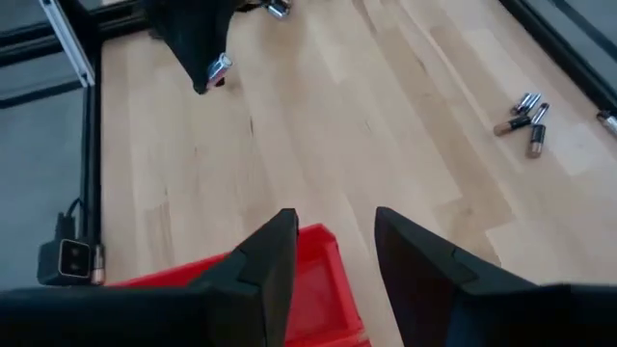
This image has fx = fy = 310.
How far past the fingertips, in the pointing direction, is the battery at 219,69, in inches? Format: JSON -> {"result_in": 8}
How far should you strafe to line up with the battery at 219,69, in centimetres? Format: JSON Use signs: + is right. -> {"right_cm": -9}
